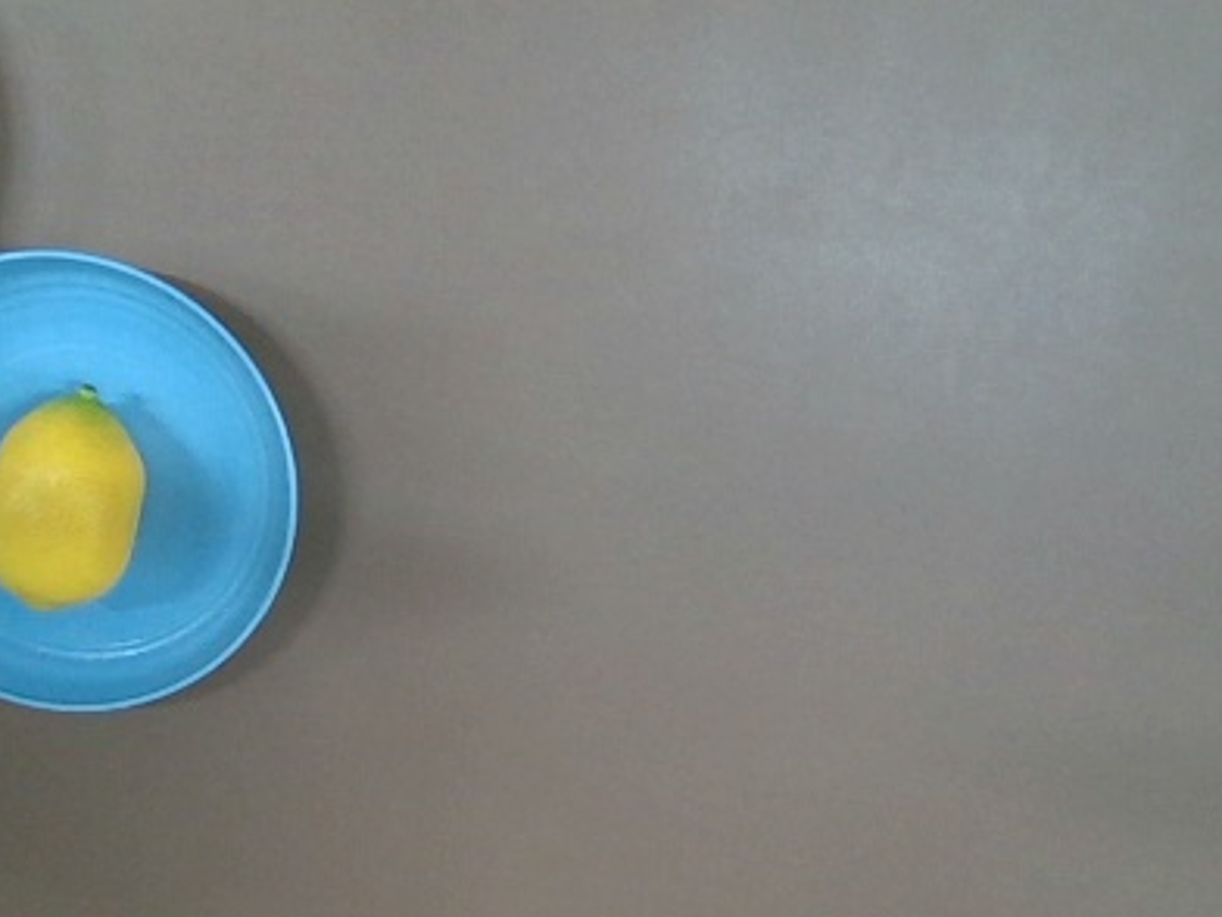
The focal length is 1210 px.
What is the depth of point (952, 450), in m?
0.53
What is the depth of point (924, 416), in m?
0.53
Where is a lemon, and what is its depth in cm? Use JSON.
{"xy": [60, 503], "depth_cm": 46.9}
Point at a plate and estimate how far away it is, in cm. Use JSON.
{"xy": [216, 559], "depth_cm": 52.7}
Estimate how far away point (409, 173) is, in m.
0.51
